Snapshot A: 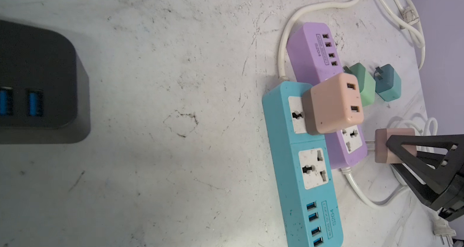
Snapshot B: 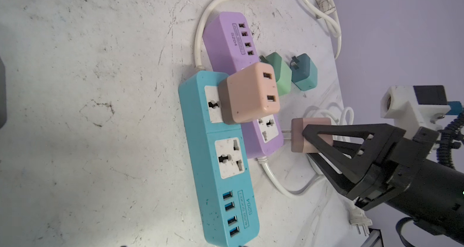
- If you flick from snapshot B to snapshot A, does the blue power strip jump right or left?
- right
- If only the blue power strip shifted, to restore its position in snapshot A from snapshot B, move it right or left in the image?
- right
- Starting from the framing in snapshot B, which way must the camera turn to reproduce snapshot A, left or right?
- left
